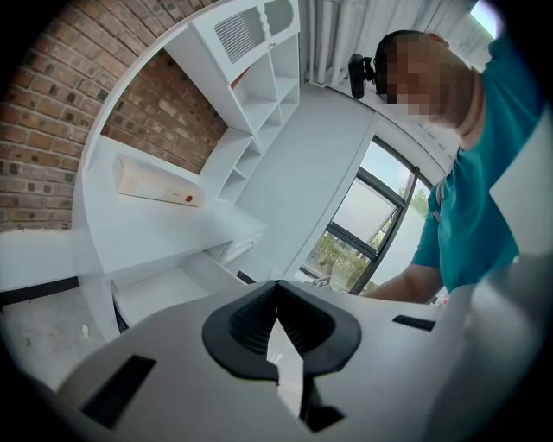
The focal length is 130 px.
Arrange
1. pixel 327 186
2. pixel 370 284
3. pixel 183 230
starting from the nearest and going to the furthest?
1. pixel 183 230
2. pixel 327 186
3. pixel 370 284

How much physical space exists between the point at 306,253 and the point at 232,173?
3.514ft

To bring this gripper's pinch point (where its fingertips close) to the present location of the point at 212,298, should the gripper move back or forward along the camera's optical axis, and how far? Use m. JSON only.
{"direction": "back", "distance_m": 0.037}

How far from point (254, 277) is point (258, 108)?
1.608m

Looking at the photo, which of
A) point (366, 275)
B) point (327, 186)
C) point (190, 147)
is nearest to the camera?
point (190, 147)

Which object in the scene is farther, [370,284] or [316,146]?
[370,284]

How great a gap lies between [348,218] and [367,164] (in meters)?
0.829

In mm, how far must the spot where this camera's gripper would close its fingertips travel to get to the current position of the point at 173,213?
379

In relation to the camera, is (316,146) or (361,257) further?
(361,257)

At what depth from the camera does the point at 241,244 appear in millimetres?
613

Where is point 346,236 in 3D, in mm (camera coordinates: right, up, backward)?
(927, -226, -1560)

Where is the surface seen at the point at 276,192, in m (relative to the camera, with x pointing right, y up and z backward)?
(0.007, 0.275, -1.366)

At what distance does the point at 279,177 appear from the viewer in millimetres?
1360

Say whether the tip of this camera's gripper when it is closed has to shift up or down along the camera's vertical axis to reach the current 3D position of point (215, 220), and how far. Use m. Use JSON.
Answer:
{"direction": "up", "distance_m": 0.046}

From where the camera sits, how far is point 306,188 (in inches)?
52.22

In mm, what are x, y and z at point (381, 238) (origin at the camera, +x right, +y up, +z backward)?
(1495, -282, -1532)

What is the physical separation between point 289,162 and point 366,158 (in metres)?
1.182

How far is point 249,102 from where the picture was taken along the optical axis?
2.523 feet

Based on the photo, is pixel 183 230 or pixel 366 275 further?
pixel 366 275

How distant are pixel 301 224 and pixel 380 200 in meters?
1.297

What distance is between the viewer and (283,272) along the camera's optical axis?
53.83 inches

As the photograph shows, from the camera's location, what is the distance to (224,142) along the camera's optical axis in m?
0.814

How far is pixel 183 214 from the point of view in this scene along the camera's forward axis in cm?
36.2

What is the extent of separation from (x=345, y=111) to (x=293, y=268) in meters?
2.019

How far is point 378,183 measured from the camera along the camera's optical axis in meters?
1.444

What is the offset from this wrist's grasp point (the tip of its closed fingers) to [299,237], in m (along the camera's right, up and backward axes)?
(0.244, -0.147, -1.234)

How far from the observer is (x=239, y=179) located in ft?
3.542
